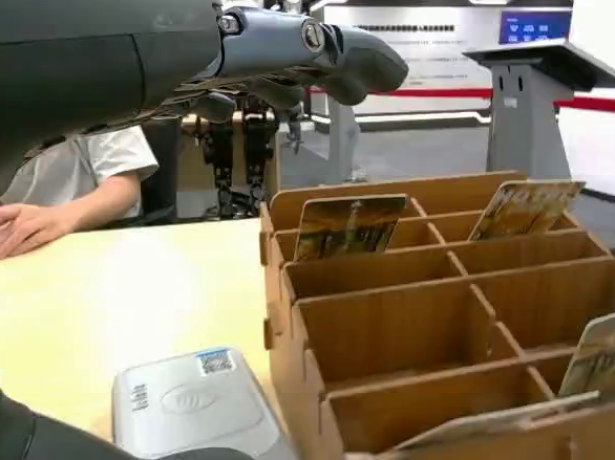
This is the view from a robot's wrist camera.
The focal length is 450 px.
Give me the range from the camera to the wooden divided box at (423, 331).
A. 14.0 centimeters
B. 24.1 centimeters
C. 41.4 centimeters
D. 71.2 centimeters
B
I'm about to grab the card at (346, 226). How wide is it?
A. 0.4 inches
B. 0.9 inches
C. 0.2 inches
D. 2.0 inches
D
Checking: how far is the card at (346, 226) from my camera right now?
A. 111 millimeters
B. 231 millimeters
B
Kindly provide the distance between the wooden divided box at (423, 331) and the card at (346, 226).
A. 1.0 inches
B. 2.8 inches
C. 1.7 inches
B
